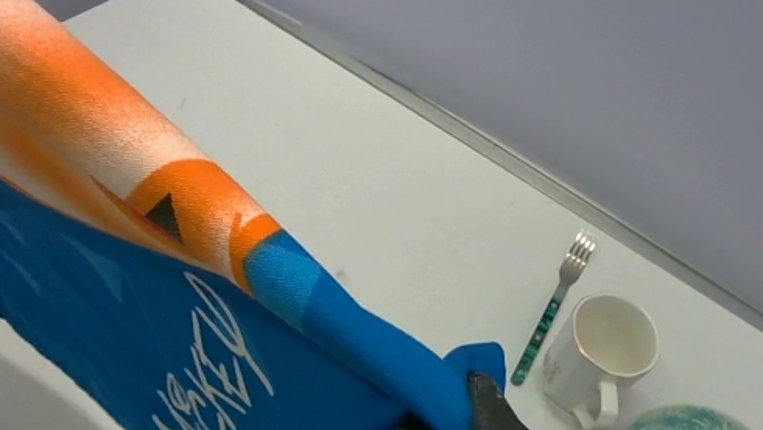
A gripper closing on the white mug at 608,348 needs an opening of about 7.3 centimetres.
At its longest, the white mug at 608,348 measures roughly 12.0 centimetres.
